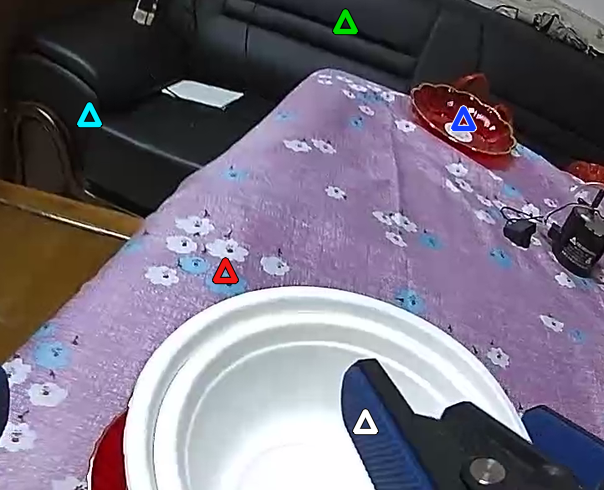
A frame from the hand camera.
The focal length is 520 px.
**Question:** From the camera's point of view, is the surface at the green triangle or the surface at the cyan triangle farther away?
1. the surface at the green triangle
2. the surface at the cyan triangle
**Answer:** 1

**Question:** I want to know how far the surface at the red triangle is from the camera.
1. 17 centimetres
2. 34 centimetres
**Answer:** 2

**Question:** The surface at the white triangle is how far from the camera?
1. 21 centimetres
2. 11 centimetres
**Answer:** 2

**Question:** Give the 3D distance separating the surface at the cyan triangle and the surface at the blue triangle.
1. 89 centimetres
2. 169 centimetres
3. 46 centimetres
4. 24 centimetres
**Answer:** 1

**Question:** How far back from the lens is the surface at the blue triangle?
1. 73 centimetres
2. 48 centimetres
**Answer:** 1

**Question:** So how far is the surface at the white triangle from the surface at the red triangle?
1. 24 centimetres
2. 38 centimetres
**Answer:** 1

